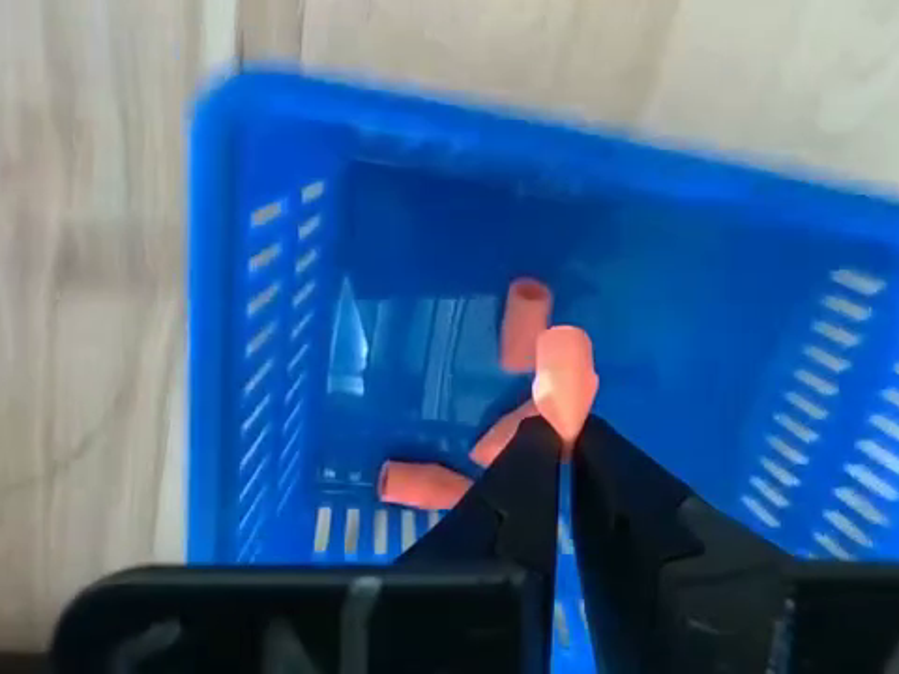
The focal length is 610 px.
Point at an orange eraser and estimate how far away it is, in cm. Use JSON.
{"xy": [529, 298], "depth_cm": 14.5}
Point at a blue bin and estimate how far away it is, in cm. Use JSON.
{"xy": [828, 326], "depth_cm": 15.6}
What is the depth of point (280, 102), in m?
0.072
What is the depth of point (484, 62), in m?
0.129
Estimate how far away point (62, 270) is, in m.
0.129
